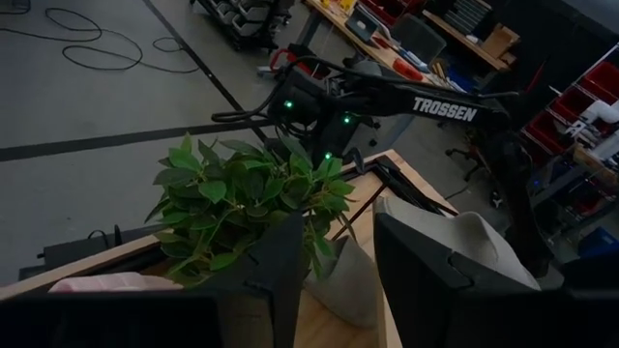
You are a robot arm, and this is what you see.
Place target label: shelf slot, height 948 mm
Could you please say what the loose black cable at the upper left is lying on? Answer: The loose black cable is lying on the grey floor.
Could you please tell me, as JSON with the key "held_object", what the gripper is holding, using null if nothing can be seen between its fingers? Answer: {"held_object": null}
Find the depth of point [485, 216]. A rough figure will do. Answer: 290 centimetres.
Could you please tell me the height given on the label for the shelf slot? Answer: 948 mm
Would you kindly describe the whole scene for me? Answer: The view looks past dark gripper fingers towards a wooden-edged surface holding a leafy green plant and some pale objects. A black robot arm with white lettering and green lights reaches across behind it. In the background there is a grey floor with dark lines and a loose cable, along with workbenches and red bins.
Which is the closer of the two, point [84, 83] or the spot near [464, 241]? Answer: The spot near [464, 241].
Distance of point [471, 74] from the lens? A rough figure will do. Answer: 389 centimetres.
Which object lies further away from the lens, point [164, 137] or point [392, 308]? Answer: Point [164, 137].
